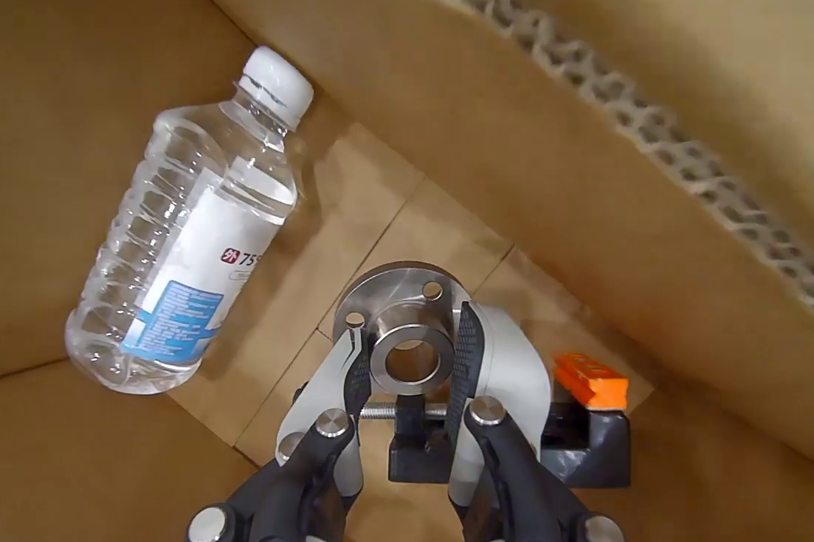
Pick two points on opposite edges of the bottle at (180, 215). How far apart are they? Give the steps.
Actual size ≈ 6.7 cm
Endpoints: (126, 191), (264, 252)
Apparent size = √((264 - 126)² + (252 - 191)²) = 151 px
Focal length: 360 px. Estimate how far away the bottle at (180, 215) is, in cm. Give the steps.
Depth = focal length × actual size / apparent size = 360 × 6.7 / 151 = 16.0 cm
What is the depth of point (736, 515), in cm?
13.3
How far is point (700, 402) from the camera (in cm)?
18.0
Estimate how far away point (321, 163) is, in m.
0.20
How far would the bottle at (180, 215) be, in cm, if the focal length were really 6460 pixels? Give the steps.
Depth = focal length × actual size / apparent size = 6460 × 6.7 / 151 = 286.6 cm
